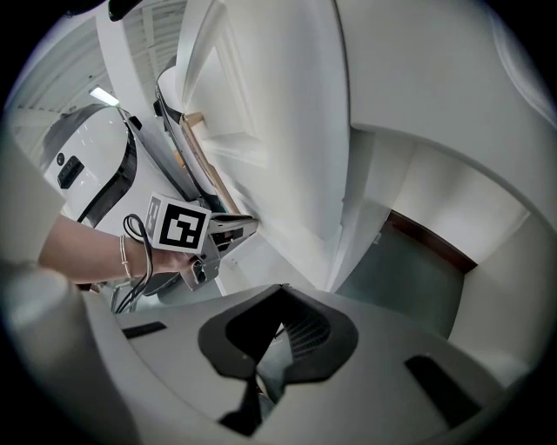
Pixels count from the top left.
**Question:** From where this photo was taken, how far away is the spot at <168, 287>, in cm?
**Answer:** 62.1 centimetres

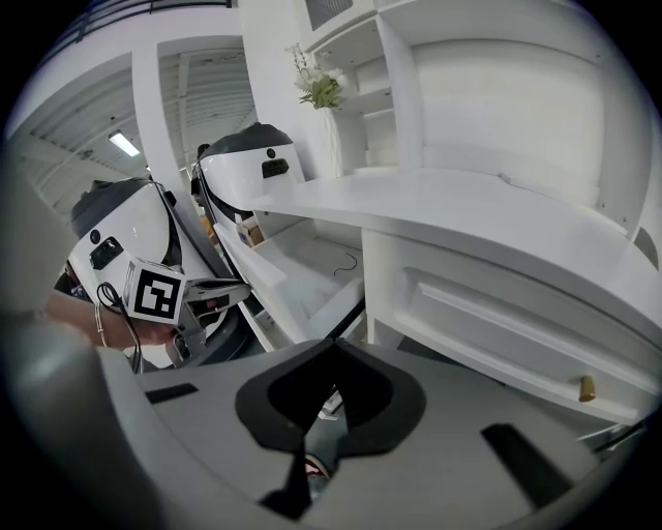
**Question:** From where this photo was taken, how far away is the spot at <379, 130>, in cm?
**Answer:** 55.5 centimetres

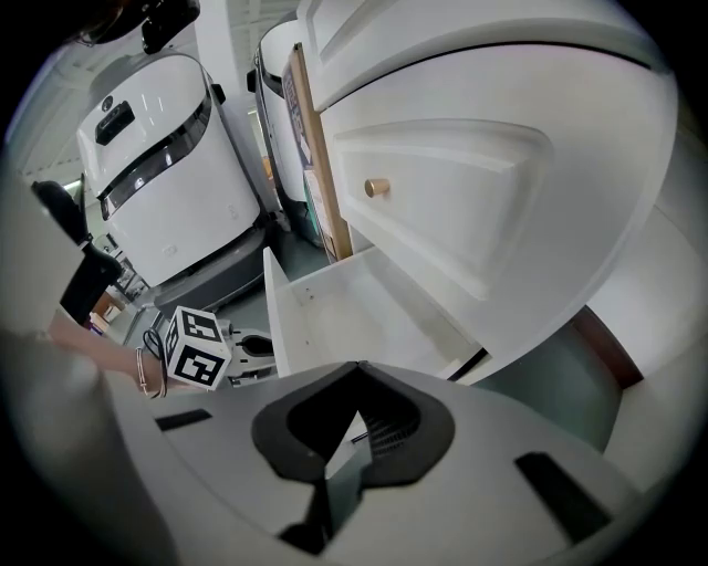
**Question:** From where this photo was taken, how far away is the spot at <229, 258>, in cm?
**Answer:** 52.6 centimetres

